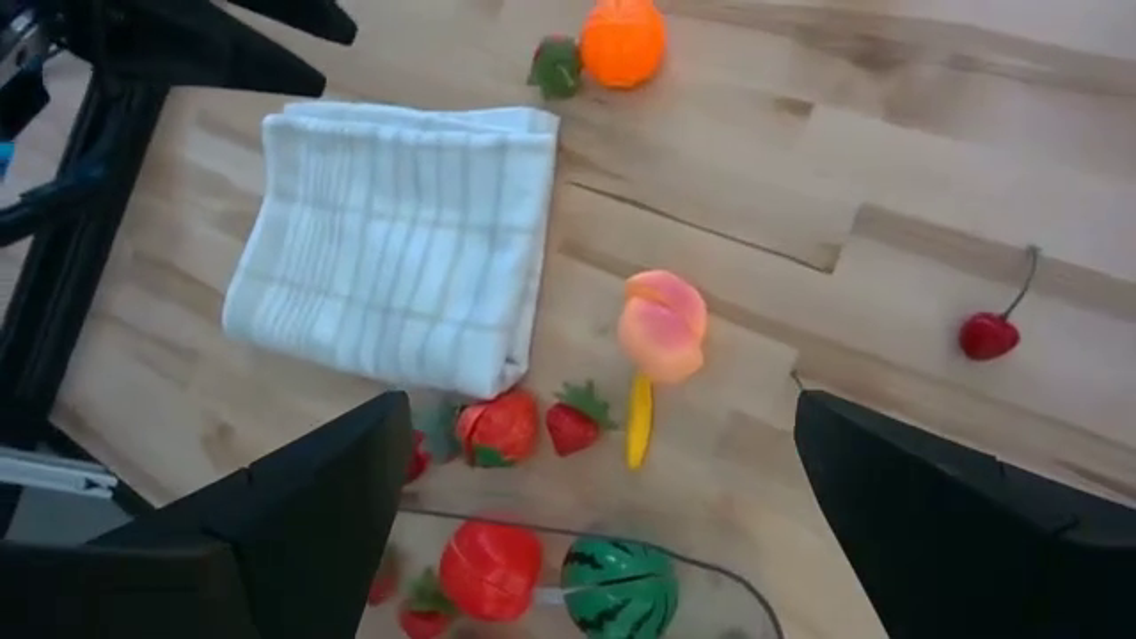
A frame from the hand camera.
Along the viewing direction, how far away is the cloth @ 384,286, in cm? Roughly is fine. Roughly 38 cm.
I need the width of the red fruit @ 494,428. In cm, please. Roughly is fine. Somewhere near 5 cm.
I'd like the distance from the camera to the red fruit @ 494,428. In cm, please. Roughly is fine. 34 cm or so.
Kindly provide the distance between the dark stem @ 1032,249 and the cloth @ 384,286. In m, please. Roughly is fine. About 0.37 m.
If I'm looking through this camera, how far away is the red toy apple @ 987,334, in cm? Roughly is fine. 27 cm or so.
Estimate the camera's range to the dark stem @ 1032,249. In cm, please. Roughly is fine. 28 cm from the camera.
